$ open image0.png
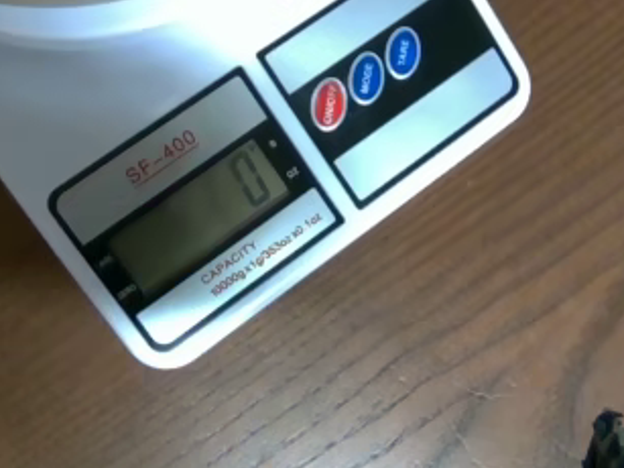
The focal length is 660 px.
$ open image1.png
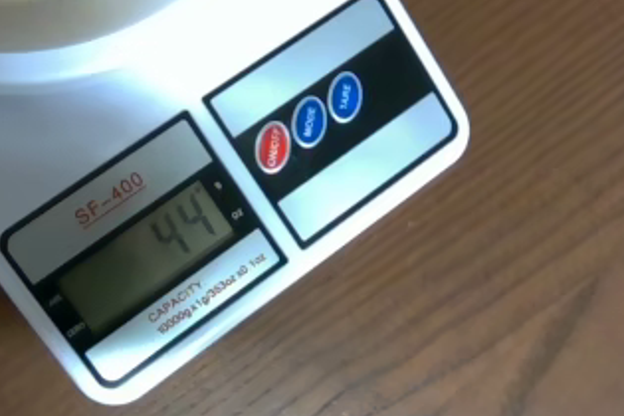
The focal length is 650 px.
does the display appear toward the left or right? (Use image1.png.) left
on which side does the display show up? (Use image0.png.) left
